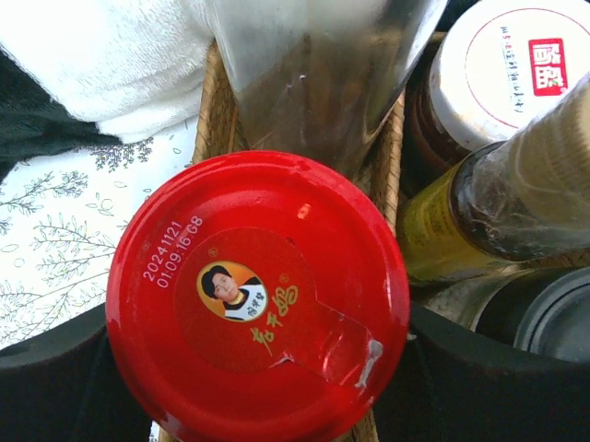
Report the depth value at the white-lidded jar located at <524, 64>.
1: 7.2 cm
2: 13.6 cm
2
How long would a straight line from the wicker tray located at <215, 120> to the white-lidded jar located at <524, 64> be?
1: 28.4 cm
2: 12.2 cm
3: 43.2 cm
4: 18.6 cm
2
Tell me the distance from the viewpoint to the gold-capped dark bottle located at <560, 175>.
1: 13.8 cm
2: 7.9 cm
2
